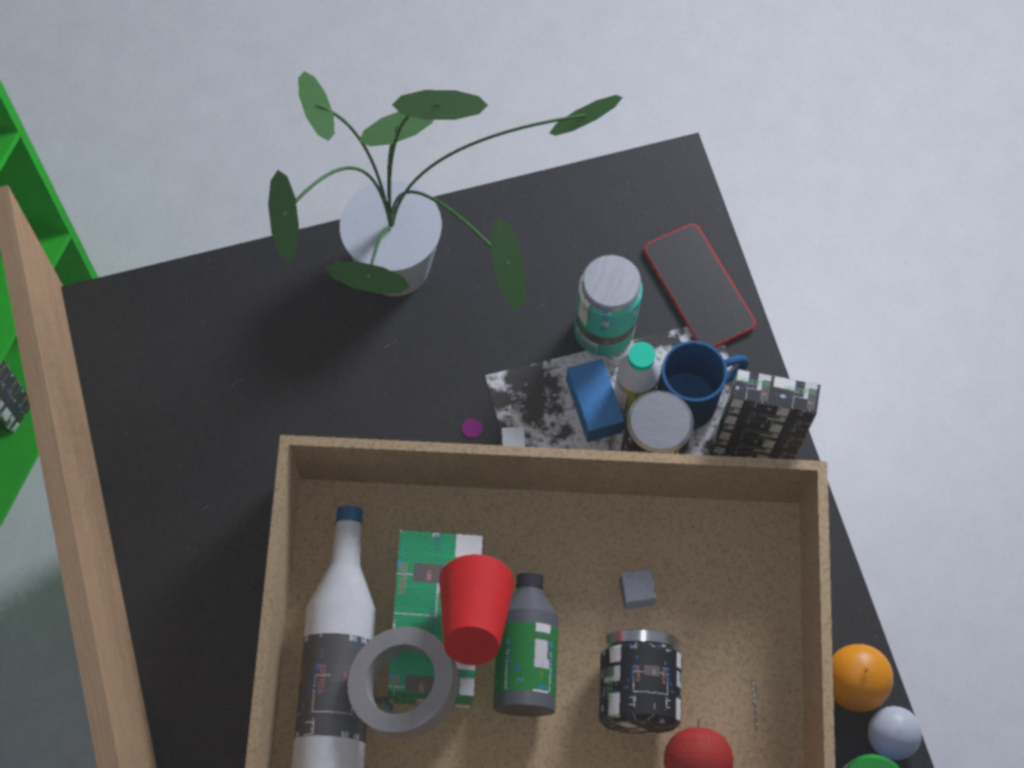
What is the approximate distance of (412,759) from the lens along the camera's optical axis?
1.825m

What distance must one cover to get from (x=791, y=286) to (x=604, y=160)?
38.09 inches

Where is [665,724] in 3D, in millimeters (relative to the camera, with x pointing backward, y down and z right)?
(-1777, 361, 163)

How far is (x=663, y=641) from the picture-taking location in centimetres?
179.7

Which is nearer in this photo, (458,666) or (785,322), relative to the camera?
(458,666)

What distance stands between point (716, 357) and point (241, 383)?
56.1cm

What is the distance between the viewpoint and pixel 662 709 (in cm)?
176.5

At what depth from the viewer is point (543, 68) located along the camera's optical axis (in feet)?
10.365

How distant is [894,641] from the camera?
2.753 meters

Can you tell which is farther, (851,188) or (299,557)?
(851,188)

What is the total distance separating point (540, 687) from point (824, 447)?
47.95 inches

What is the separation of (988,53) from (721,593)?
5.532 ft

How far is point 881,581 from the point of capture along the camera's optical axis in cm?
279.1

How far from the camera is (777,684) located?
186.1 cm

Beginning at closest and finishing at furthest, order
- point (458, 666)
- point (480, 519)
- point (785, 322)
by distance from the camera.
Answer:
1. point (458, 666)
2. point (480, 519)
3. point (785, 322)

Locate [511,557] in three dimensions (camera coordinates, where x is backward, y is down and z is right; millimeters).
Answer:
(-1912, 198, -1)

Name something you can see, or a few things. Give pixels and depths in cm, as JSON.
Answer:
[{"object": "coin", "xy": [472, 428], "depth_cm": 197.2}, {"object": "jar", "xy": [608, 305], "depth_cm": 188.2}]

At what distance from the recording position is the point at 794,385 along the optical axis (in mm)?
1813
